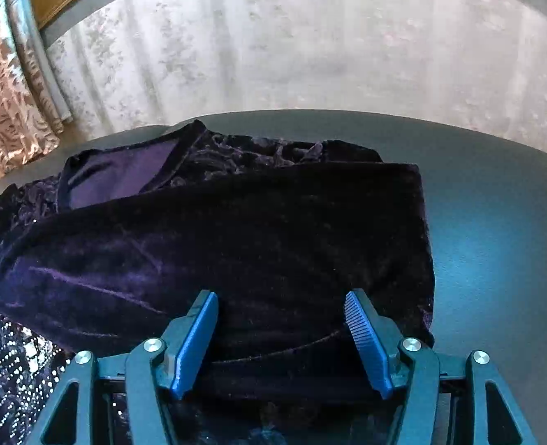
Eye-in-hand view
Q1. Which of the two, the dark purple velvet garment seen at (240, 227) or the pale patterned wall seen at (302, 42), is further from the camera?
A1. the pale patterned wall

Q2. What's the straight distance from the pale patterned wall seen at (302, 42) over to the dark purple velvet garment seen at (240, 227)? A rough figure will do.
A2. 32 cm

Q3. Which object lies further away from the lens, the surface at (385, 324) or the surface at (385, 191)?
A3. the surface at (385, 191)

